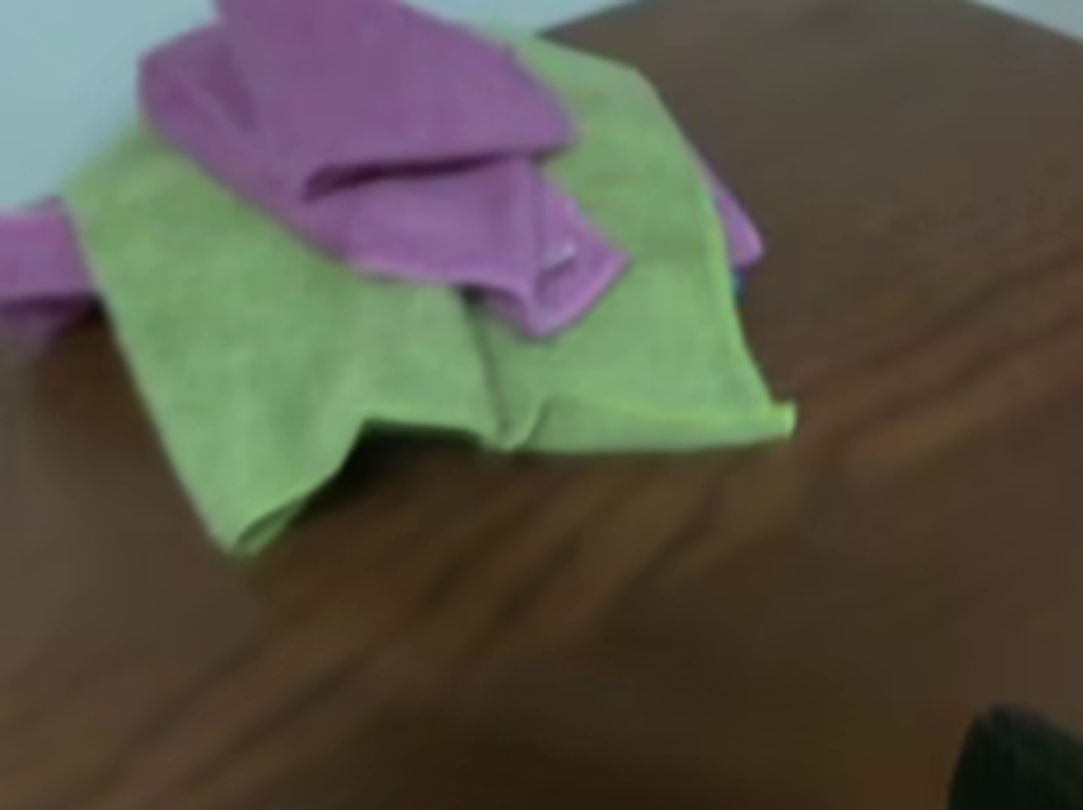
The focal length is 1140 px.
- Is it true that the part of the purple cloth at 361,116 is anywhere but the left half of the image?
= no
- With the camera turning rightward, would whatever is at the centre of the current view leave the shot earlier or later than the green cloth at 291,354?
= later
